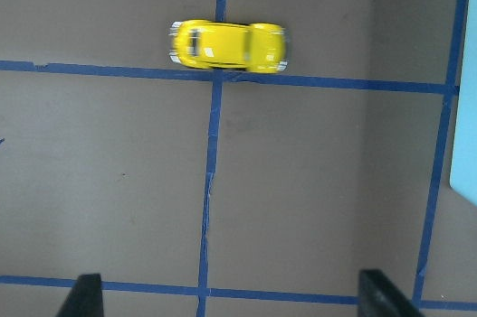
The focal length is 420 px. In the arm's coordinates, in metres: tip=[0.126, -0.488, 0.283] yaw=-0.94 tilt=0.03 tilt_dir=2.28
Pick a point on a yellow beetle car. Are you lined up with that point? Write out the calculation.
Yellow beetle car: at (204, 43)
Going straight down, the gripper lands at: (216, 158)
Gap right in the picture ~ -0.010 m
Gap up in the picture ~ 0.118 m
Picture right, in the arm's axes = (cos(yaw), sin(yaw)) = (cos(-0.94), sin(-0.94)) = (0.590, -0.808)
Picture up, in the arm's axes = (-sin(yaw), cos(yaw)) = (0.808, 0.590)
Move = gap right * picture right + gap up * picture up = -0.010 * (0.590, -0.808) + 0.118 * (0.808, 0.590) = (0.089, 0.078) m
New position = tip + move = (0.126, -0.488) + (0.089, 0.078) = (0.215, -0.410) m
Distance to move = sqrt(0.089**2 + 0.078**2) = 0.118 m
Lined up (within 0.02 m)? 0.118 >= 0.02, so no
